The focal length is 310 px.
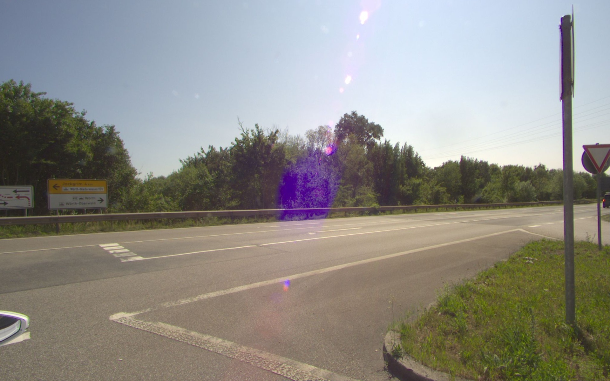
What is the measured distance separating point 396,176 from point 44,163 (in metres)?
45.8

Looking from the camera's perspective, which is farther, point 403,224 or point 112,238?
point 403,224

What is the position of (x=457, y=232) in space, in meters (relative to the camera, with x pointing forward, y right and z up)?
(13.86, 6.78, -1.56)

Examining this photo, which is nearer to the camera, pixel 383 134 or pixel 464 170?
pixel 464 170

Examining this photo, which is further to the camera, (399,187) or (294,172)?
(399,187)

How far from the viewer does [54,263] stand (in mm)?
7259

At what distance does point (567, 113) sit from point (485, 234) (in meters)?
11.5

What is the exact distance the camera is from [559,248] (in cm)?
852

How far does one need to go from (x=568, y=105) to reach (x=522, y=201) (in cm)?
6603

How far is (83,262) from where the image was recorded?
7355mm

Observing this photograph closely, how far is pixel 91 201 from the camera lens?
14531 mm

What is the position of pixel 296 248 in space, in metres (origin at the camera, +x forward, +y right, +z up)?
(9.38, -0.27, -1.52)

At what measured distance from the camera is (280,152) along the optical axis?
24.5m

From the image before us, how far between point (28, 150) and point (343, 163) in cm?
4954

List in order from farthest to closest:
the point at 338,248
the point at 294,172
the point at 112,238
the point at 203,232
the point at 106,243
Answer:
1. the point at 294,172
2. the point at 203,232
3. the point at 112,238
4. the point at 106,243
5. the point at 338,248

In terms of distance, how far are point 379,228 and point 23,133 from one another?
696 inches

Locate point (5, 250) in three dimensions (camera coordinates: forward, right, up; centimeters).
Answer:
(890, -856, -149)

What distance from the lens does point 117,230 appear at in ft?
46.2

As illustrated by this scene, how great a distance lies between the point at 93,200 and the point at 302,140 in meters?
46.4

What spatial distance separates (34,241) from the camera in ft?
34.7

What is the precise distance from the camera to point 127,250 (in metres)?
9.08

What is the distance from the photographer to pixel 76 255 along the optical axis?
8241 millimetres

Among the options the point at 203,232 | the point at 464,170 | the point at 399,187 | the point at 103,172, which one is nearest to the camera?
the point at 203,232
